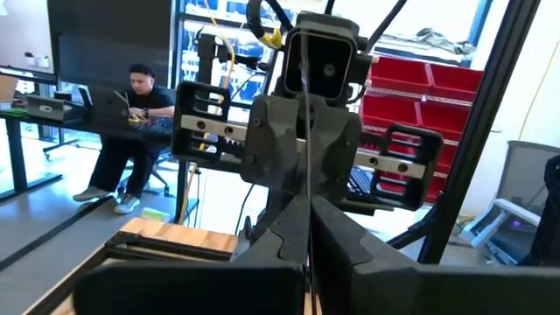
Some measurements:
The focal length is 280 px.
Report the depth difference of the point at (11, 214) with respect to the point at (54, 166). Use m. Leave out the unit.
-0.95
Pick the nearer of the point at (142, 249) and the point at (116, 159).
point at (142, 249)
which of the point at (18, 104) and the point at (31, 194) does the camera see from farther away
point at (31, 194)
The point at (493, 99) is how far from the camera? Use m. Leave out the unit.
0.50
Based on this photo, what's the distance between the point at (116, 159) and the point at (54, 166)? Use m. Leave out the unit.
1.22
